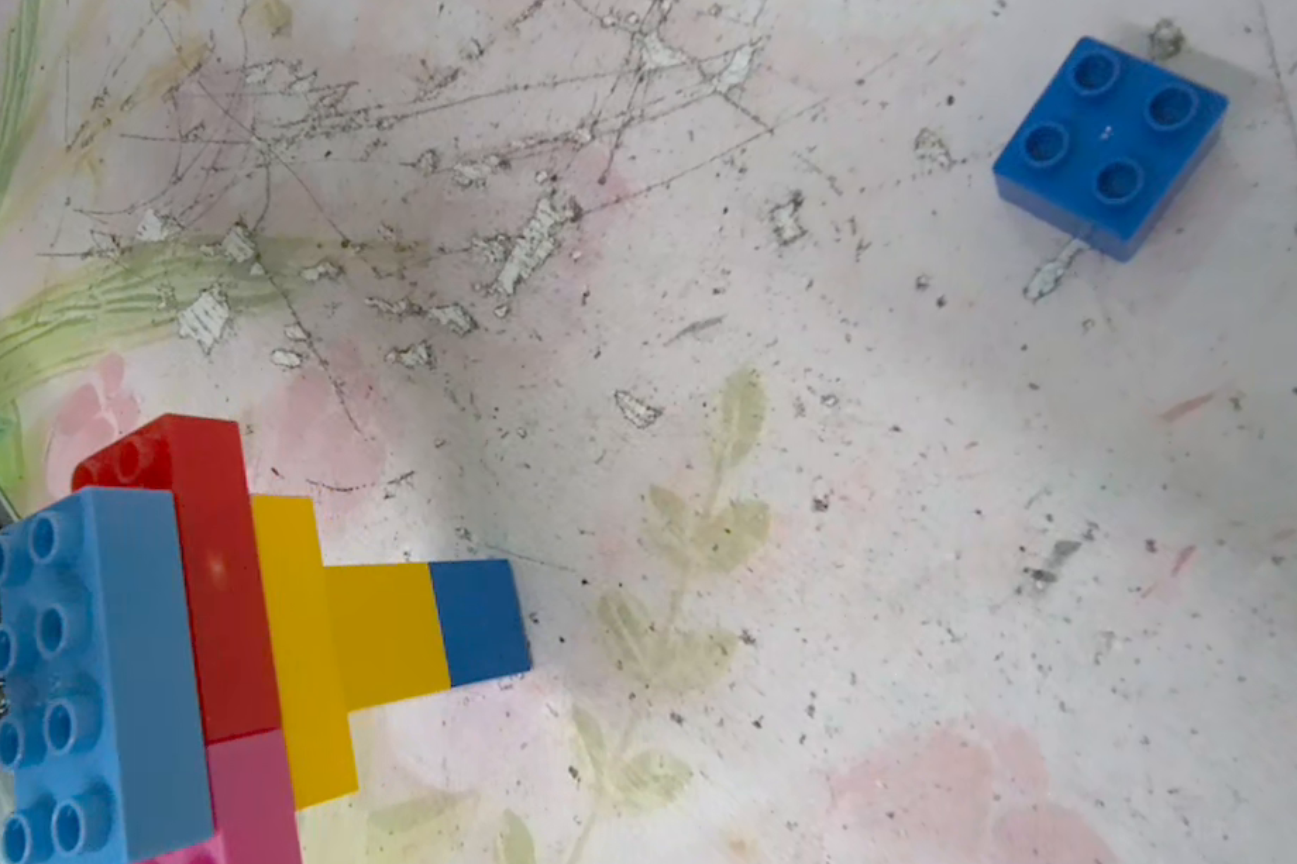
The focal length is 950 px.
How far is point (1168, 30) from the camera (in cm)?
21.3
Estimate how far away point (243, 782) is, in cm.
17.6
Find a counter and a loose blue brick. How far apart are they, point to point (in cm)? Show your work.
Counter: pixel (1084, 625), depth ≈ 21.0 cm
Loose blue brick: pixel (1108, 148), depth ≈ 20.0 cm
Offset in the image plane ≈ 9.6 cm
Depth offset = 21.0 - 20.0 = 1.0 cm
Straight-line distance = sqrt(offset in the image plane^2 + depth offset^2) = sqrt(9.6^2 + 1.0^2) = 9.7 cm
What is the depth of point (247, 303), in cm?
35.8
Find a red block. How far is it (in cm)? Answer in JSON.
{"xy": [205, 656], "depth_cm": 17.9}
